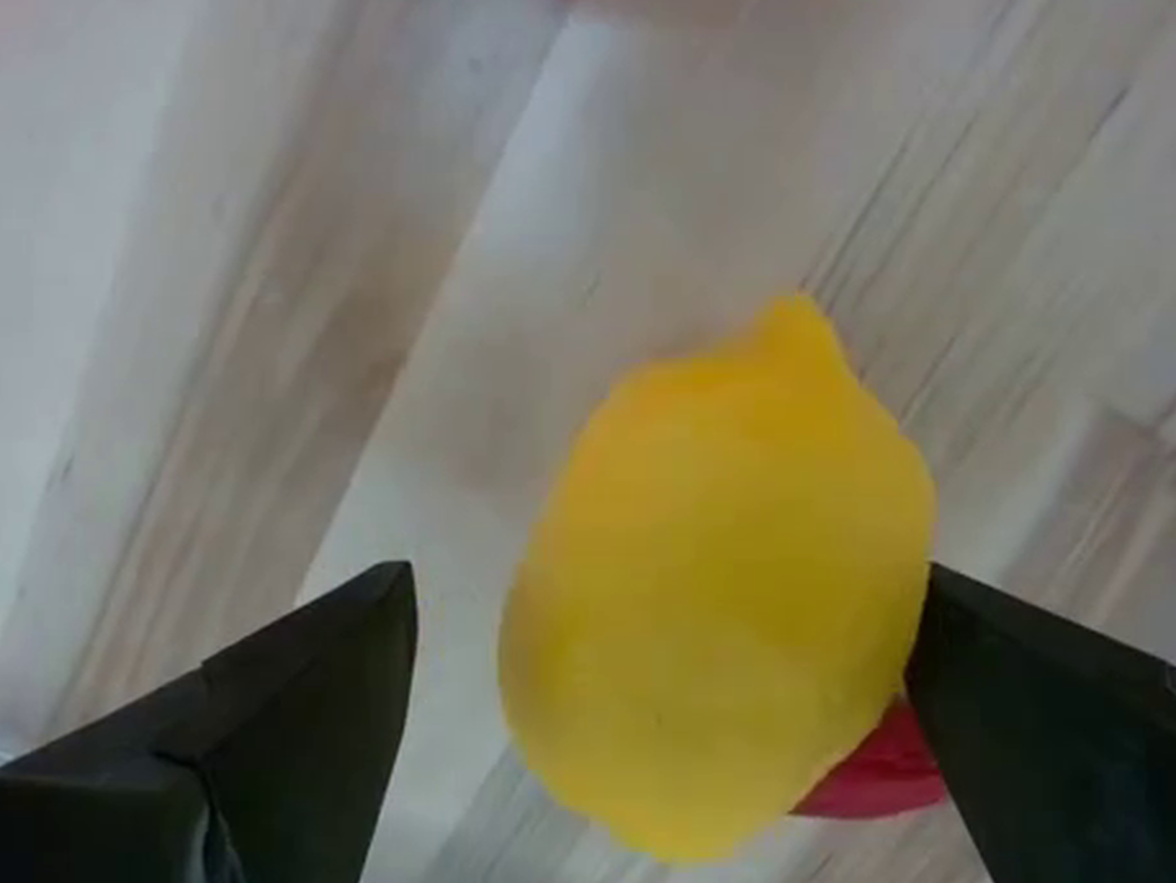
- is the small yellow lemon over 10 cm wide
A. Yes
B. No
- B. No
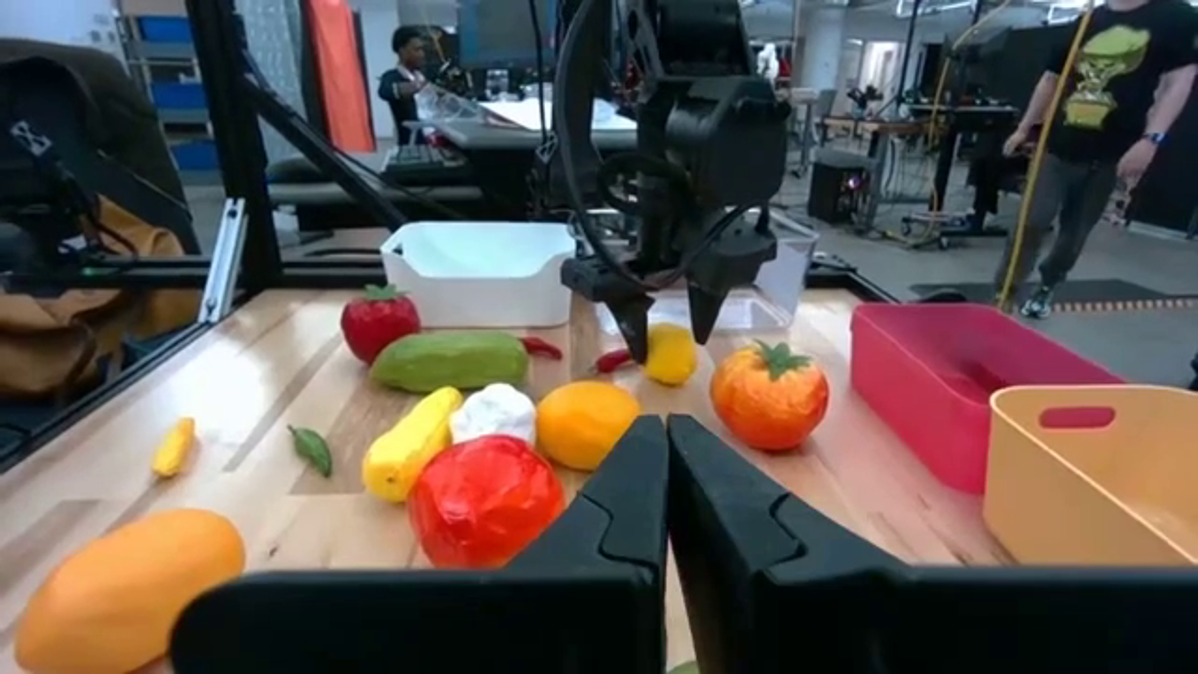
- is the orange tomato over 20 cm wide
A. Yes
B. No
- B. No
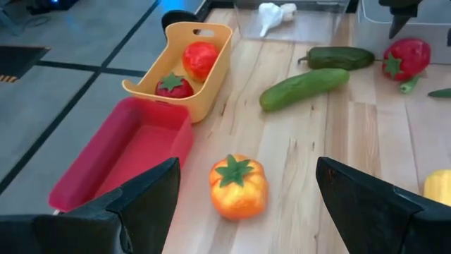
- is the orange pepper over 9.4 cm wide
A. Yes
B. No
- B. No
